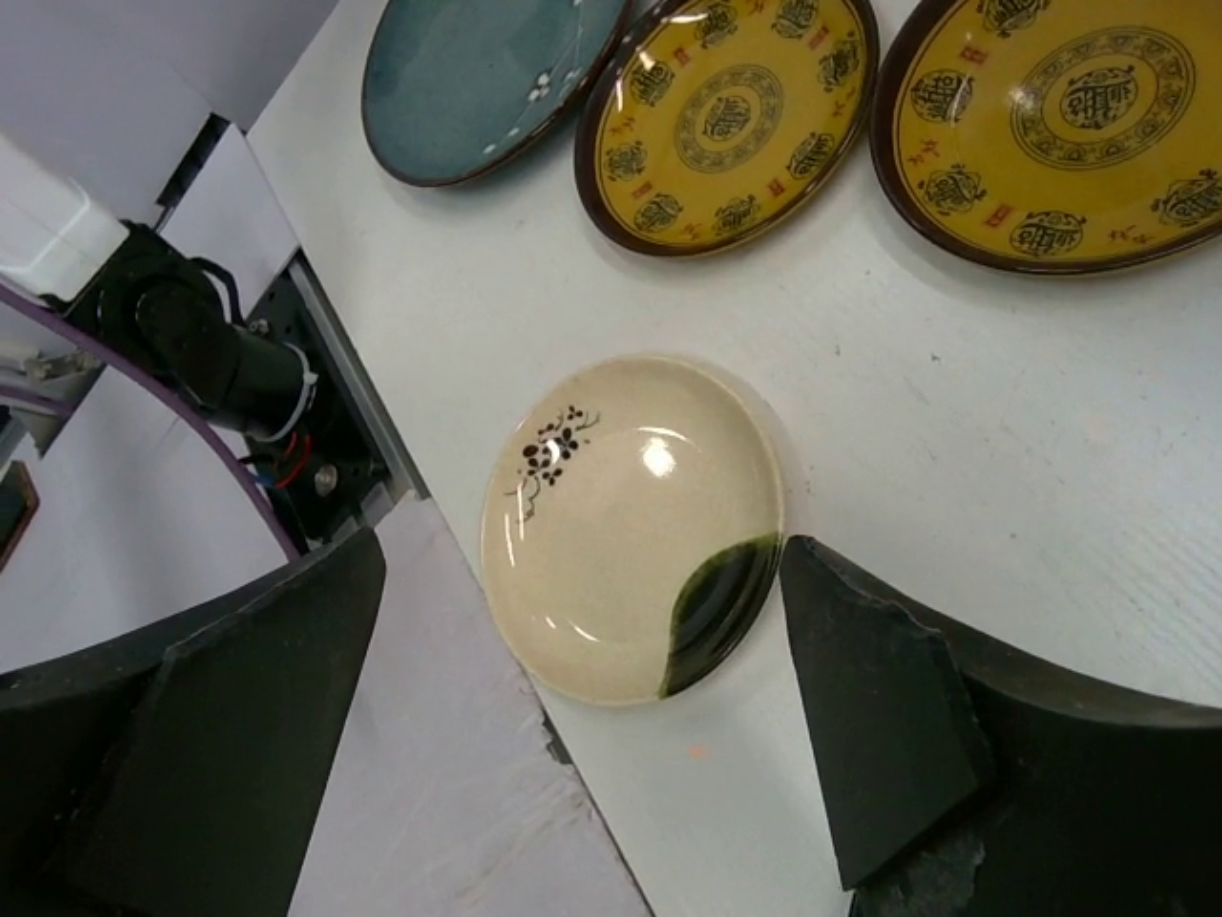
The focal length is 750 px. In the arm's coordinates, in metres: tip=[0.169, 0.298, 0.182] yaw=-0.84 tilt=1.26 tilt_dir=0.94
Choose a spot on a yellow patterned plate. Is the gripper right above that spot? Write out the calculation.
Yellow patterned plate: at (732, 104)
Where the gripper would land: (825, 627)
Offset right in the picture ≈ -0.020 m
Offset up in the picture ≈ 0.241 m
Picture right, in the arm's axes = (cos(yaw), sin(yaw)) = (cos(-0.84), sin(-0.84)) = (0.667, -0.745)
Picture up, in the arm's axes = (-sin(yaw), cos(yaw)) = (0.745, 0.667)
Move = offset right * picture right + offset up * picture up = -0.020 * (0.667, -0.745) + 0.241 * (0.745, 0.667) = (0.166, 0.176) m
Goal = tip + move = (0.169, 0.298) + (0.166, 0.176) = (0.335, 0.474) m
Length of the move = sqrt(0.166^2 + 0.176^2) = 0.242 m
Lined up (within 0.02 m)? 0.242 >= 0.02, so no
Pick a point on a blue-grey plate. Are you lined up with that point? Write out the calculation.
Blue-grey plate: at (468, 77)
Where the gripper would land: (825, 627)
Offset right in the picture ≈ -0.189 m
Offset up in the picture ≈ 0.341 m
Picture right, in the arm's axes = (cos(yaw), sin(yaw)) = (cos(-0.84), sin(-0.84)) = (0.667, -0.745)
Picture up, in the arm's axes = (-sin(yaw), cos(yaw)) = (0.745, 0.667)
Move = offset right * picture right + offset up * picture up = -0.189 * (0.667, -0.745) + 0.341 * (0.745, 0.667) = (0.128, 0.368) m
Goal = tip + move = (0.169, 0.298) + (0.128, 0.368) = (0.297, 0.666) m
Length of the move = sqrt(0.128^2 + 0.368^2) = 0.390 m
Lined up (within 0.02 m)? 0.390 >= 0.02, so no
